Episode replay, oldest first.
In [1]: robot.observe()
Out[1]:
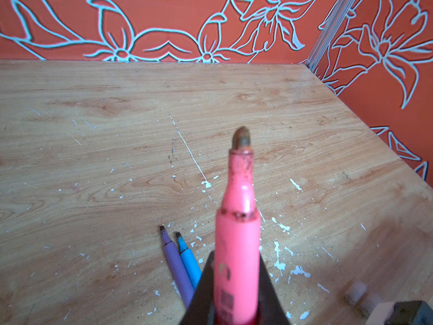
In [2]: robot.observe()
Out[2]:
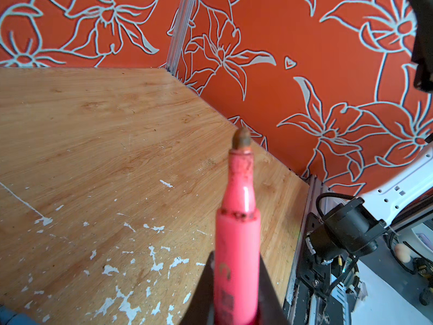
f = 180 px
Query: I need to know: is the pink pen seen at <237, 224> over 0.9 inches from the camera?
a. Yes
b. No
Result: a
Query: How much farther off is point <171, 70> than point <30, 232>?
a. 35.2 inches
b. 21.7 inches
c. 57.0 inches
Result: b
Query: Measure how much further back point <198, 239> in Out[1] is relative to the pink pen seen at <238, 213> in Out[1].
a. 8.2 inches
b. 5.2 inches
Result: a
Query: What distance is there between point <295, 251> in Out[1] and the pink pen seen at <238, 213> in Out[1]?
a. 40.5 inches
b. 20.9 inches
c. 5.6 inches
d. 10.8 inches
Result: d
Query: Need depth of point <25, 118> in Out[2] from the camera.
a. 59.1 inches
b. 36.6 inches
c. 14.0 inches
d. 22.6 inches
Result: c
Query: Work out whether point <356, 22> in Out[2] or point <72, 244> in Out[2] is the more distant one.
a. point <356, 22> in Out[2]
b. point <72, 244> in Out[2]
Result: a
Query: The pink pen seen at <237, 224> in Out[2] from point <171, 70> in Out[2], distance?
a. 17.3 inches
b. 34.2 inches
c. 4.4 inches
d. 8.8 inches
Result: b
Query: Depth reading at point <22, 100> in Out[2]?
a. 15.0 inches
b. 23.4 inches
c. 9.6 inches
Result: a
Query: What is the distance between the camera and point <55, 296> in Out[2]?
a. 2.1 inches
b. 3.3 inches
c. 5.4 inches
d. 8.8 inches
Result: d
